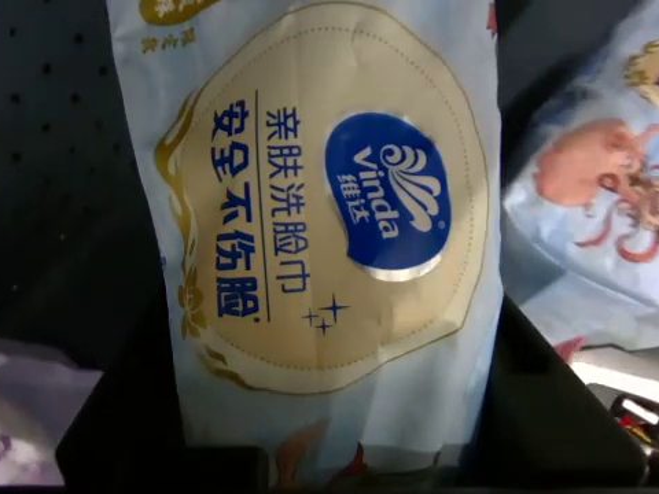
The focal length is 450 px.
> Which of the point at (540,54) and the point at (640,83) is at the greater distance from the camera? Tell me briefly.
The point at (540,54) is further.
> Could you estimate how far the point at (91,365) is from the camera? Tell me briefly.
Its depth is about 285 mm.
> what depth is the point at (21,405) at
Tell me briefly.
Close to 193 mm.
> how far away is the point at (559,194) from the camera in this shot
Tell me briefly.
Somewhere near 185 mm.
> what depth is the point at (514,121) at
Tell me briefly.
Depth: 326 mm.
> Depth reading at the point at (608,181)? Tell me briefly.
Roughly 185 mm from the viewpoint.
